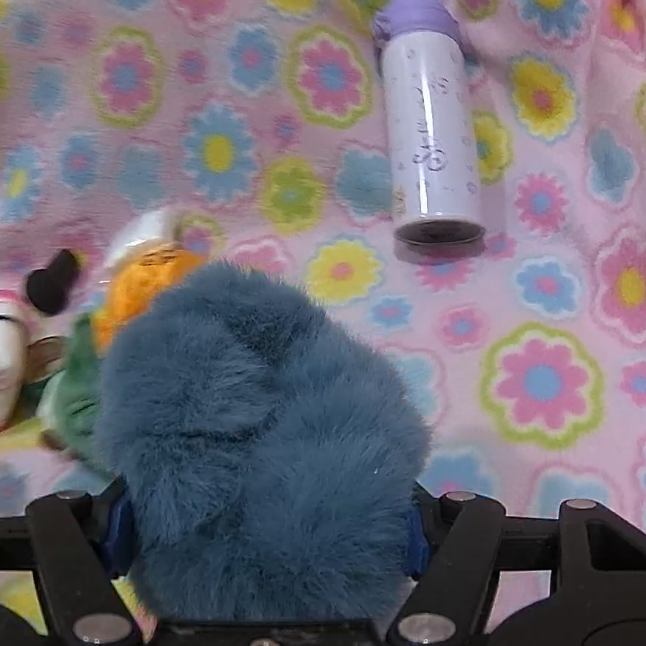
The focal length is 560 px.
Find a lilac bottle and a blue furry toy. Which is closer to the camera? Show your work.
Lilac bottle: at (432, 137), depth ≈ 32.9 cm
Blue furry toy: at (254, 418), depth ≈ 11.7 cm
Depths: 11.7 < 32.9
Closer to the camera: blue furry toy
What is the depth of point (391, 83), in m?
0.355
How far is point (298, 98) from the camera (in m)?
0.375
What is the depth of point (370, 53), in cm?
38.0
